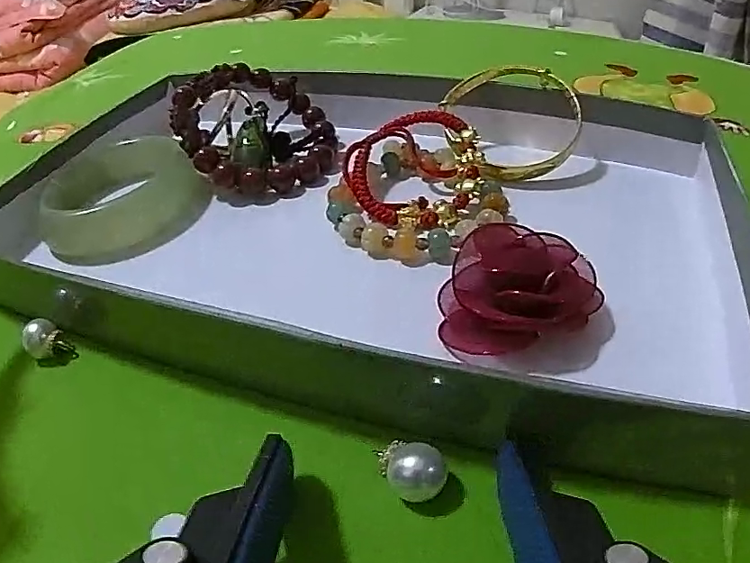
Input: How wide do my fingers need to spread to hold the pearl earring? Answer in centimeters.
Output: 1.5 centimeters
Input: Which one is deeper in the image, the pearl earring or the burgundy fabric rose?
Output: The burgundy fabric rose
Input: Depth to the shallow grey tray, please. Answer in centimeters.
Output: 12.7 centimeters
